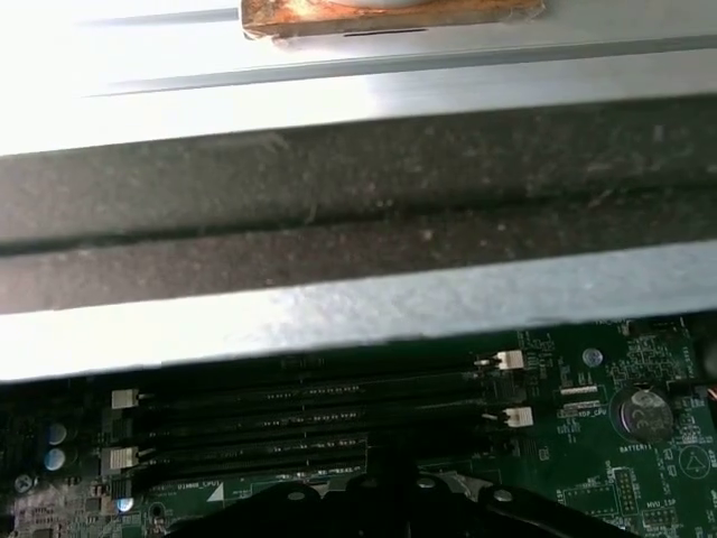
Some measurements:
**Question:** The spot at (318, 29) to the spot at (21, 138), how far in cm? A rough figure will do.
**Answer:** Roughly 16 centimetres in a straight line.

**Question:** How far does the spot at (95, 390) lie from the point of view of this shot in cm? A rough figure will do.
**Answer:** Depth: 18 centimetres.

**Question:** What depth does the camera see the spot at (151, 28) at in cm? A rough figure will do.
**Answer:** I'd estimate 24 centimetres.

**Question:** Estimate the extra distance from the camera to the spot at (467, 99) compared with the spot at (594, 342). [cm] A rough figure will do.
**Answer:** By about 4 centimetres.

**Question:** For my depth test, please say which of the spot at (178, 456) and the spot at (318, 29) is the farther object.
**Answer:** My answer is the spot at (318, 29).

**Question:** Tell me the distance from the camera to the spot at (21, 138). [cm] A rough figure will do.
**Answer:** The camera is 22 centimetres from the spot at (21, 138).

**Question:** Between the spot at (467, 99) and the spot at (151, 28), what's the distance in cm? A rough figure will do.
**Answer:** Roughly 17 centimetres.

